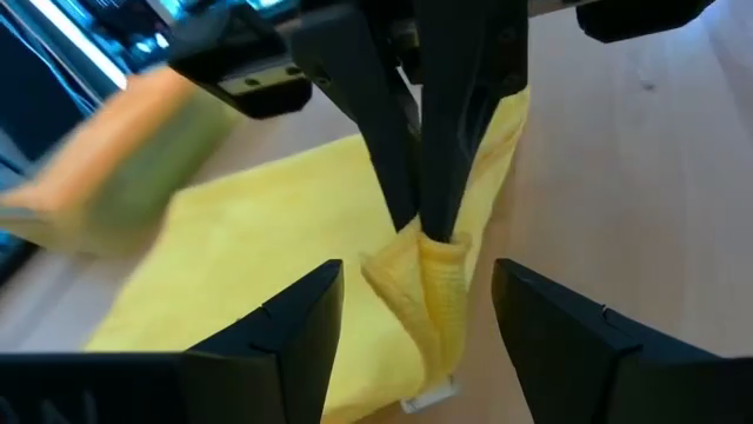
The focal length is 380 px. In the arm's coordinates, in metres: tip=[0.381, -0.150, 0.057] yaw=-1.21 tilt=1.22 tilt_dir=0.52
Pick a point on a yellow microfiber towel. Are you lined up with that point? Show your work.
Yellow microfiber towel: at (294, 213)
Where the gripper would land if lowered vertically: (422, 295)
Offset right in the image ≈ -0.096 m
Offset up in the image ≈ 0.124 m
Image right, in the arm's axes = (cos(yaw), sin(yaw)) = (cos(-1.21), sin(-1.21)) = (0.353, -0.936)
Image up, in the arm's axes = (-sin(yaw), cos(yaw)) = (0.936, 0.353)
Move = offset right · image right + offset up · image up = -0.096 · (0.353, -0.936) + 0.124 · (0.936, 0.353) = (0.082, 0.134) m
New position = tip + move = (0.381, -0.150) + (0.082, 0.134) = (0.463, -0.016) m
Distance to move = √(0.082² + 0.134²) = 0.157 m
Lined up (within 0.02 m)? 0.157 ≥ 0.02, so no
